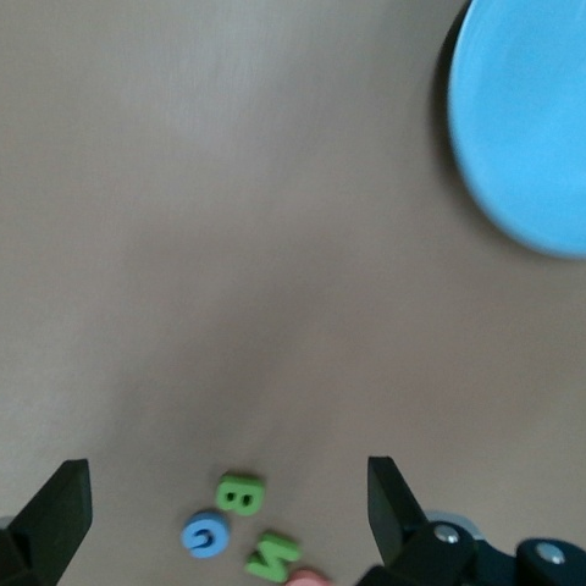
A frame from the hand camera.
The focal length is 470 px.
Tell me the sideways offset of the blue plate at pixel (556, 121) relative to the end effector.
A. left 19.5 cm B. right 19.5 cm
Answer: B. right 19.5 cm
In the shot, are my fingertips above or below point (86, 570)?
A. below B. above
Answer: B. above
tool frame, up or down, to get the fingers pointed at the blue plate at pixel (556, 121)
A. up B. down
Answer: A. up
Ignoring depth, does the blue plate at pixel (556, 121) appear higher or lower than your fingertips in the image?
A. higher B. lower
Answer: A. higher
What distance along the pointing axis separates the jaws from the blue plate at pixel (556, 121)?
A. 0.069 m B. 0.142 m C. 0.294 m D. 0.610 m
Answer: B. 0.142 m
